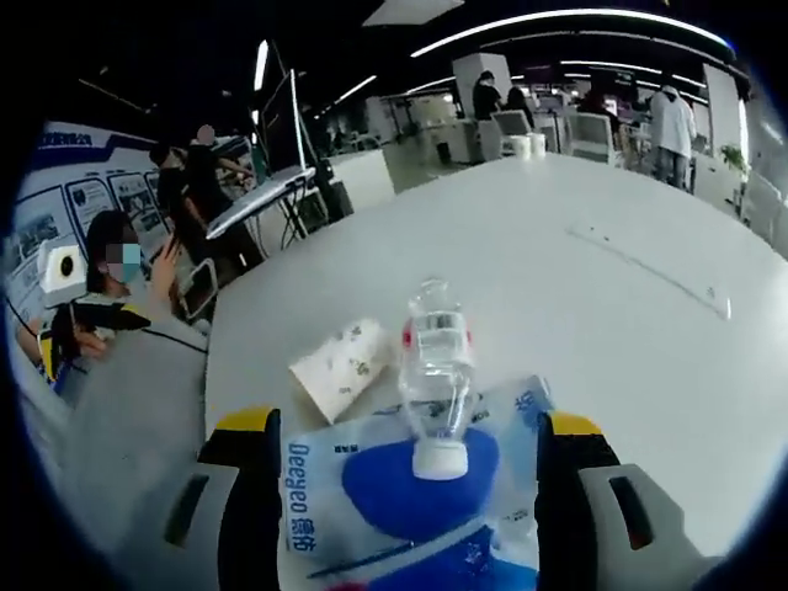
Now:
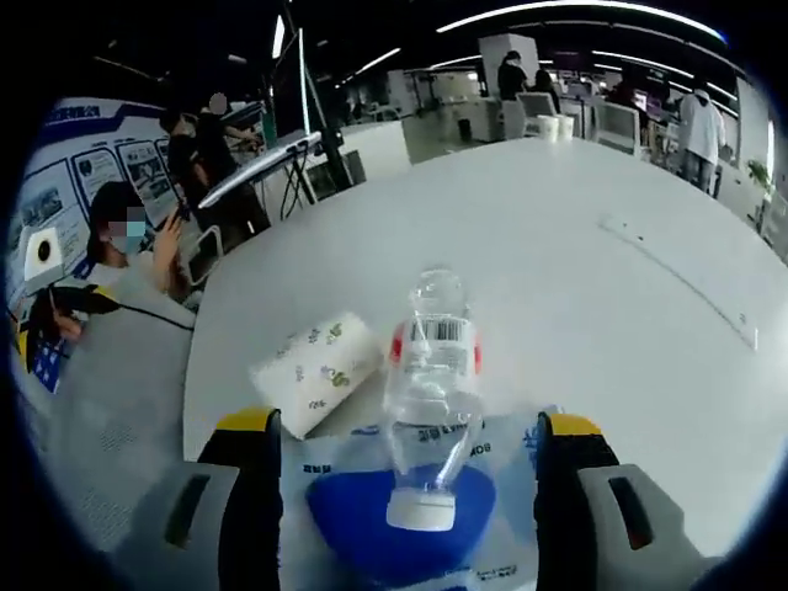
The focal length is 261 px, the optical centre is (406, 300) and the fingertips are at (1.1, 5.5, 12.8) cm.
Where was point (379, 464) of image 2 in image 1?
[401, 436]
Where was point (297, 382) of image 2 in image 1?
[328, 371]
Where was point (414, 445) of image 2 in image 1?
[428, 417]
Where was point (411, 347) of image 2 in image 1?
[418, 335]
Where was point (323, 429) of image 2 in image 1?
[347, 414]
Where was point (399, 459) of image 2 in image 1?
[416, 430]
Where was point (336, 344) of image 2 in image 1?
[358, 340]
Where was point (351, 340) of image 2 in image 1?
[370, 337]
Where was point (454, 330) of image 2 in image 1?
[450, 321]
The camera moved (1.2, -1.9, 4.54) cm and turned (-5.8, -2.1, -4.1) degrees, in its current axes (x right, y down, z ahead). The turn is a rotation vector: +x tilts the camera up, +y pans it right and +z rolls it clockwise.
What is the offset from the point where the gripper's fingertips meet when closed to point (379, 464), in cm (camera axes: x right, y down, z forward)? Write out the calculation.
In image 1: (401, 436)
Lens distortion: too large to triangulate
Depth ≈ 13.8 cm
Right of the camera ≈ -1.6 cm
Down from the camera ≈ 10.2 cm
From the fingertips = (right, down, depth) − fingertips = (-1.6, 10.2, 13.8) − (1.1, 5.5, 12.8) = (-2.7, 4.7, 1.0) cm
Between the fingers? no
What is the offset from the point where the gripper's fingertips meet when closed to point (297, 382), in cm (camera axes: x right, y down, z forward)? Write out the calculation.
In image 1: (328, 371)
Lens distortion: too large to triangulate
Depth ≈ 13.5 cm
Right of the camera ≈ -6.3 cm
Down from the camera ≈ 4.7 cm
From the fingertips = (right, down, depth) − fingertips = (-6.3, 4.7, 13.5) − (1.1, 5.5, 12.8) = (-7.4, -0.8, 0.7) cm
Between the fingers? no
